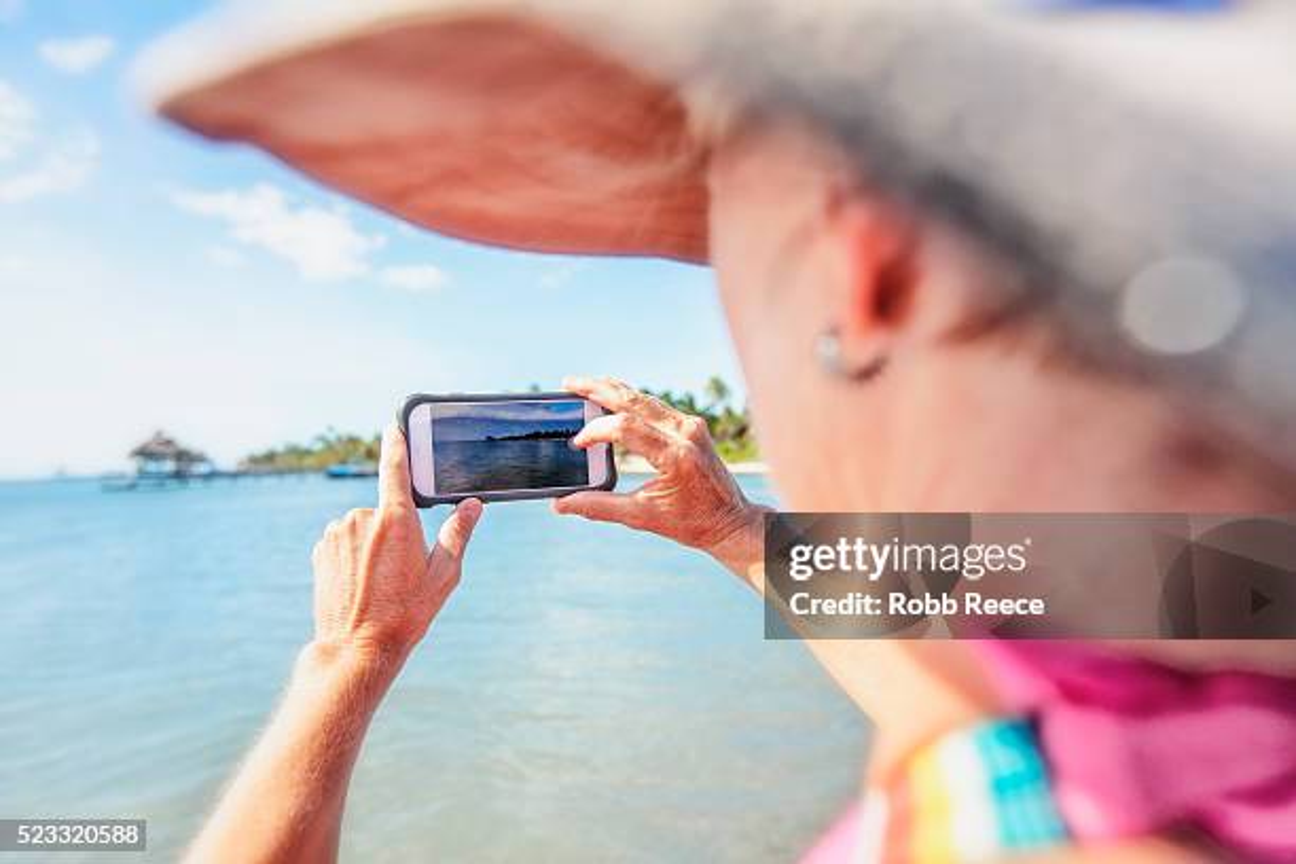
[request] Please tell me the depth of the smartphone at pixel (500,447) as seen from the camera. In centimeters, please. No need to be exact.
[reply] 91 centimeters from the camera.
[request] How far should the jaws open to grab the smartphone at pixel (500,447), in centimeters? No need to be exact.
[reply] It measures about 7 centimeters.
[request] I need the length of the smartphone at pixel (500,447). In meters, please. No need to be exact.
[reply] It comes to about 0.14 meters.
